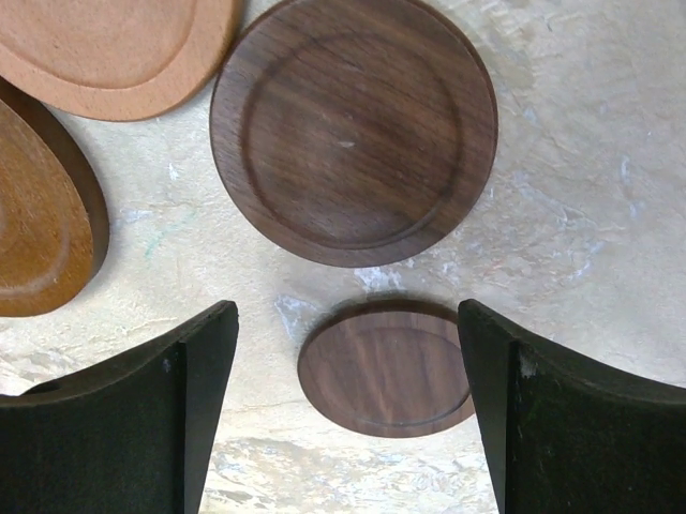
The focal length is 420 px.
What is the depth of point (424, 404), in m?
0.203
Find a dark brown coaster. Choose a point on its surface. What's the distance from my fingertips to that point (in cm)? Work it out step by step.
Where the fingertips would meet: pixel (346, 307), depth ≈ 15.0 cm
Dark brown coaster: pixel (354, 118), depth ≈ 12.7 cm
Ahead = object depth - fingertip depth = 12.7 - 15.0 = -2.3 cm
Right of the fingertips ≈ 0.2 cm
Down from the fingertips ≈ -5.9 cm
Distance = sqrt(ahead^2 + right^2 + down^2) = sqrt((-2.3)^2 + 0.2^2 + (-5.9)^2) = 6.3 cm
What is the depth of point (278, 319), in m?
0.185
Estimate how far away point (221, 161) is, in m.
0.138
